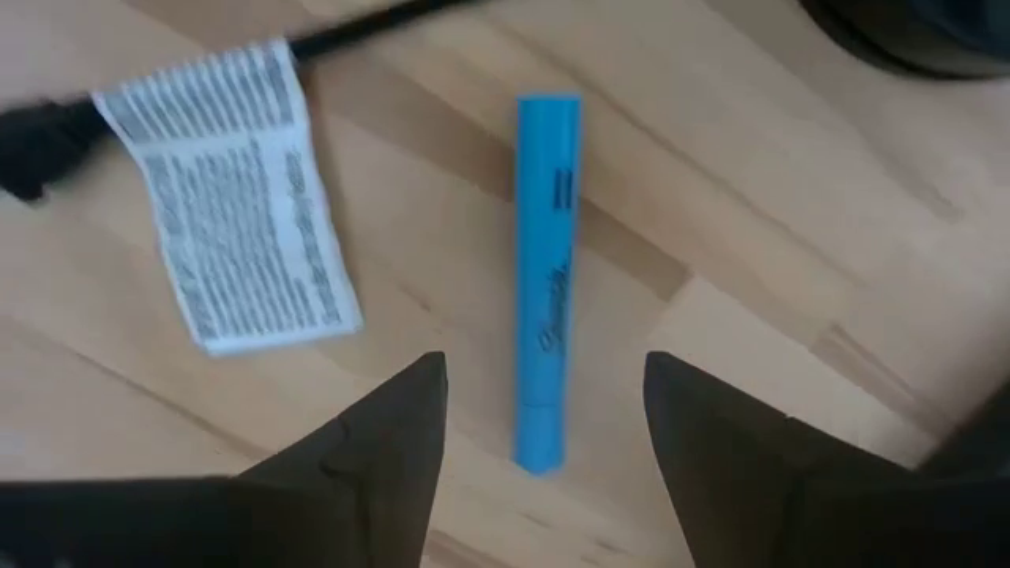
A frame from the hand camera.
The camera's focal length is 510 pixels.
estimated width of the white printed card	5 centimetres.
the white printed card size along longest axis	9 centimetres.
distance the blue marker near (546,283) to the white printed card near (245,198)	9 centimetres.
